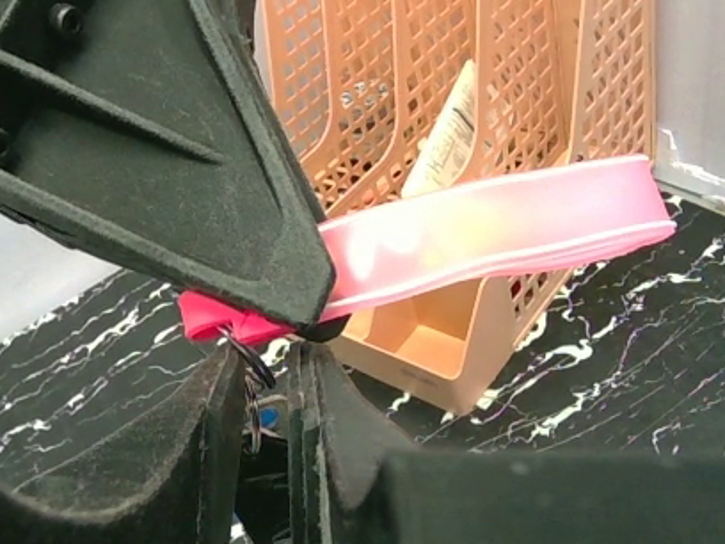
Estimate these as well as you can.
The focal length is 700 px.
1. The point at 372,448 vs the point at 79,233: is the first one farther from the camera? Return a boolean.
false
2. Is the point at 301,248 less than 20 centimetres from the camera? Return a boolean.
true
3. For this image, determine the depth of the point at 382,123. Give it in cm.
The point at 382,123 sits about 72.3 centimetres away.
